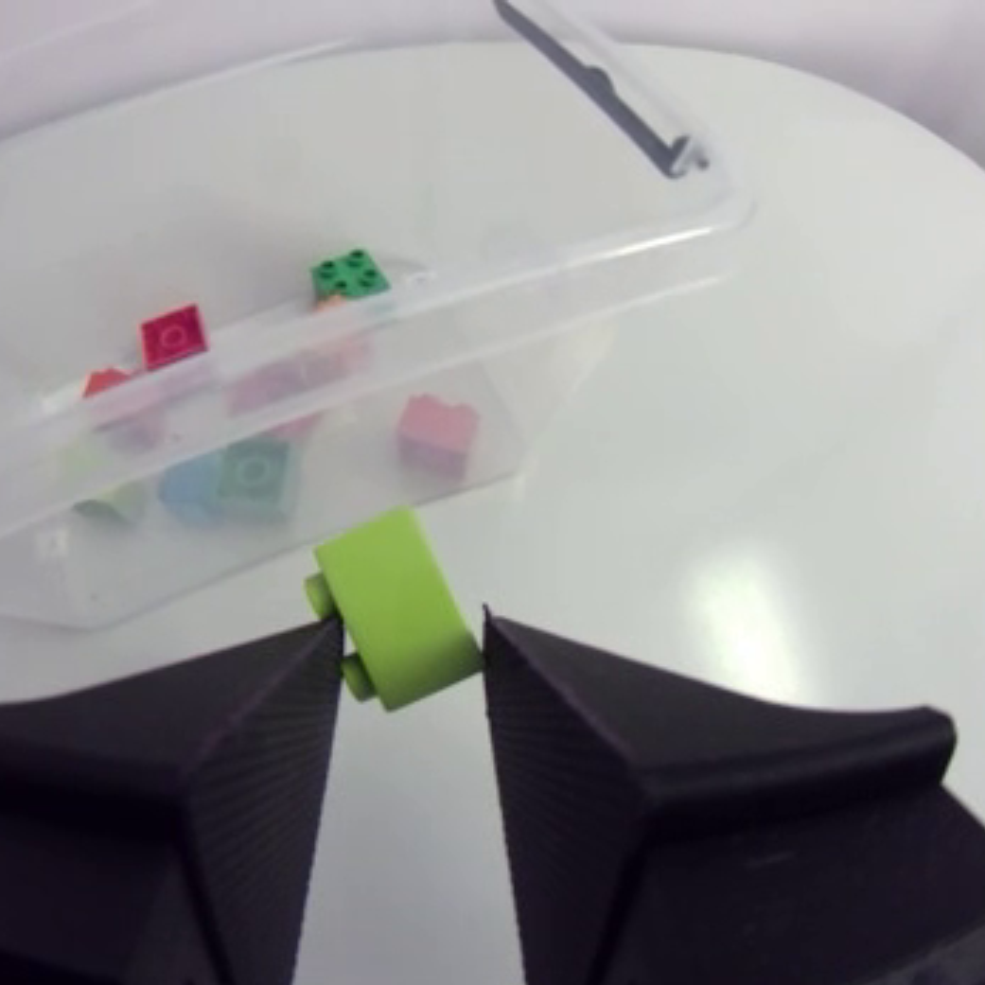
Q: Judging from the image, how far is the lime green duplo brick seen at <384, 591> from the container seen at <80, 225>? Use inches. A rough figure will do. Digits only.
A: 9
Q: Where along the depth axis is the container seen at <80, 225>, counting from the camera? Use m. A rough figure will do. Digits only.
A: 0.24
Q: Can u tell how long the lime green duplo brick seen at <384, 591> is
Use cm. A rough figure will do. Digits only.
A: 3
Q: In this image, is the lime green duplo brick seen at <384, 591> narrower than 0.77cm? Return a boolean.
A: false
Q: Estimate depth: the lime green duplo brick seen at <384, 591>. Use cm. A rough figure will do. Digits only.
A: 11
